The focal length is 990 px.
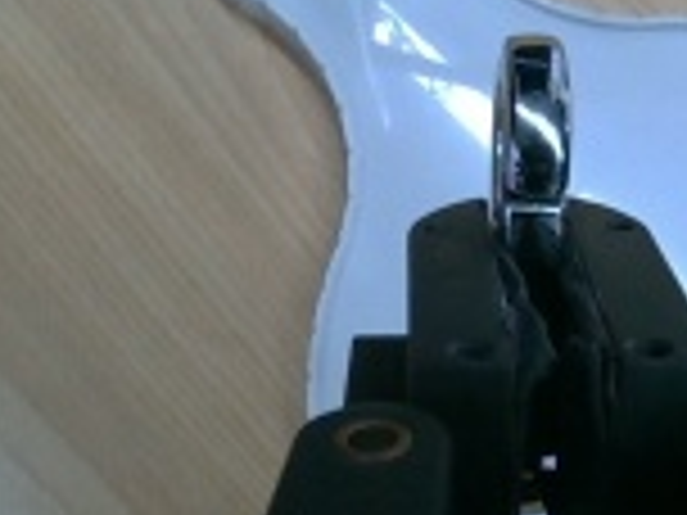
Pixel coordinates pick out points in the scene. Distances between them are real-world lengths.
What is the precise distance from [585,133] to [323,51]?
2.46 inches

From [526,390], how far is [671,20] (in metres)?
0.156

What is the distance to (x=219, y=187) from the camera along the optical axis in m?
0.237

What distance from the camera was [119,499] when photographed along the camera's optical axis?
0.761ft

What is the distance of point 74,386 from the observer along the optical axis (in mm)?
235

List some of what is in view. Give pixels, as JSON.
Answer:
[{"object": "small shiny metal ring", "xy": [535, 128]}]

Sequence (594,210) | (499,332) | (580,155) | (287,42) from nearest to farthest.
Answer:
1. (499,332)
2. (594,210)
3. (580,155)
4. (287,42)

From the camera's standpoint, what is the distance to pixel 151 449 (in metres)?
0.232

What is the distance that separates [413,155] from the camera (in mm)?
222

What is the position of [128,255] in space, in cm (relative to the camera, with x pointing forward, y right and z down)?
(23.7, -5.0, -0.1)

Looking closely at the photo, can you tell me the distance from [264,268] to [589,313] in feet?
0.503

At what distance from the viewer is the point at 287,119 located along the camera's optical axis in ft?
0.778

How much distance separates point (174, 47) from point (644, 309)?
0.591 ft

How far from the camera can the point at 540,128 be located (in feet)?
0.318

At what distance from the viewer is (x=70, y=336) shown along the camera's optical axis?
0.237 metres

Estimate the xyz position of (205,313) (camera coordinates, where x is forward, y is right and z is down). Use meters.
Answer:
(0.234, -0.031, 0.013)

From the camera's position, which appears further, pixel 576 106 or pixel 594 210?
pixel 576 106

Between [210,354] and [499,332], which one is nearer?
[499,332]
